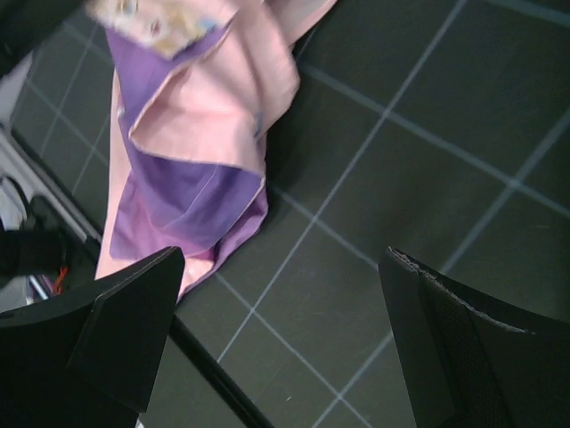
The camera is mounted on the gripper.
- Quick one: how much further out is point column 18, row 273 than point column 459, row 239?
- Roughly 14.8 centimeters.
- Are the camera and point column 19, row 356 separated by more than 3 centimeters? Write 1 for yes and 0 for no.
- 1
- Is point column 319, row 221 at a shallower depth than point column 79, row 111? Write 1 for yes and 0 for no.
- 1
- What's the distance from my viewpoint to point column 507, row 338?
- Roughly 6.5 centimeters.
